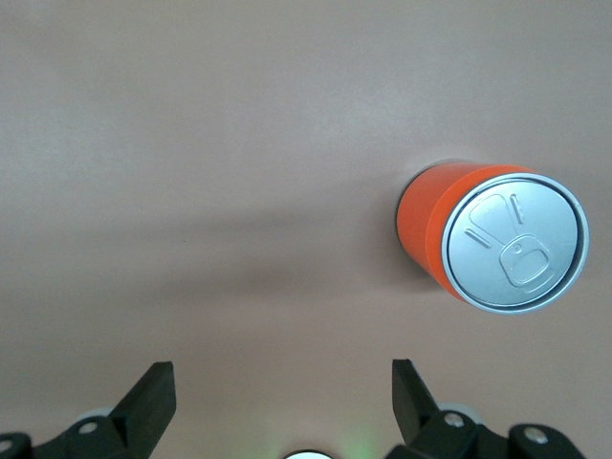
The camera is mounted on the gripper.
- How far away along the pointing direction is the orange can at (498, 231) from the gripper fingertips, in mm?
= 252
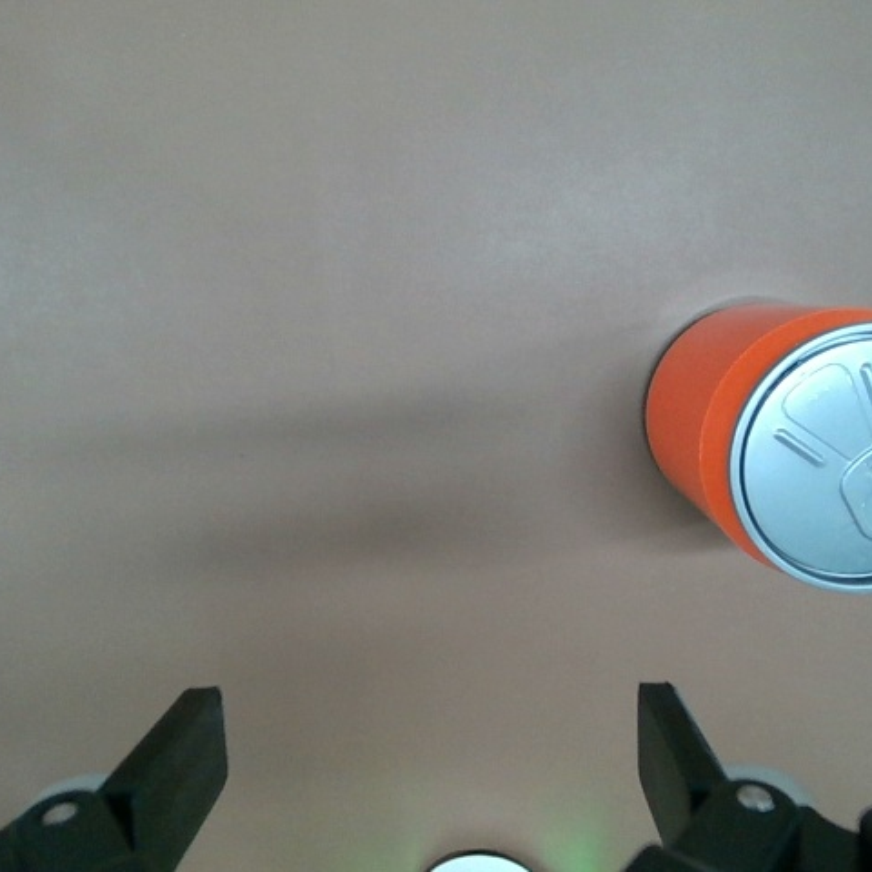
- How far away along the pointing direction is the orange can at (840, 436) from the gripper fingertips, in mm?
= 252
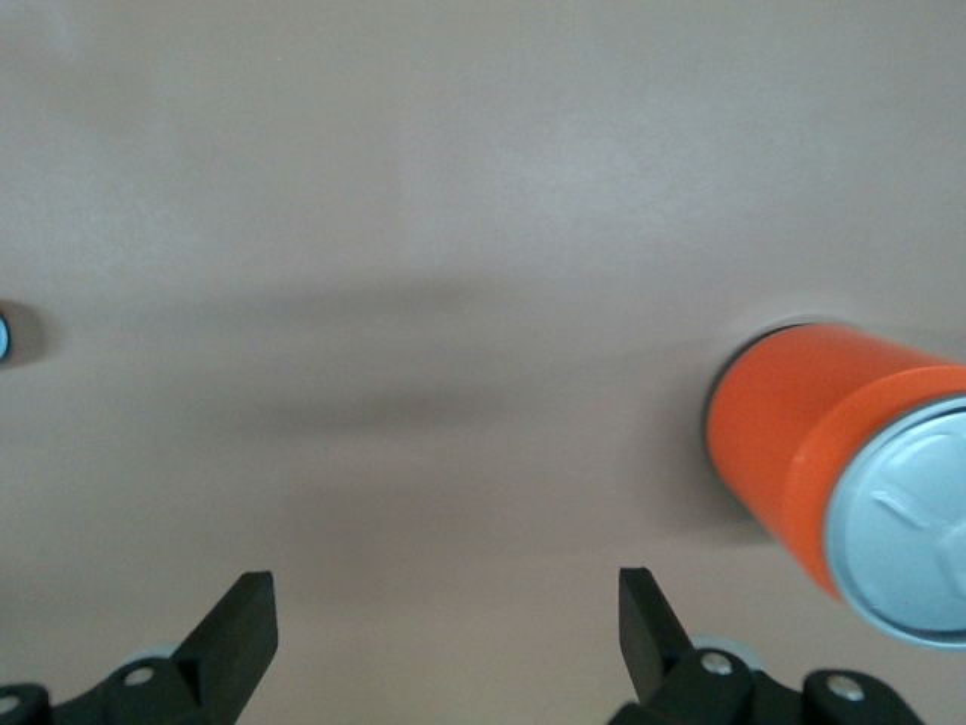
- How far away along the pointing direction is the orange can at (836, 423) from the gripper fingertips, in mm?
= 199
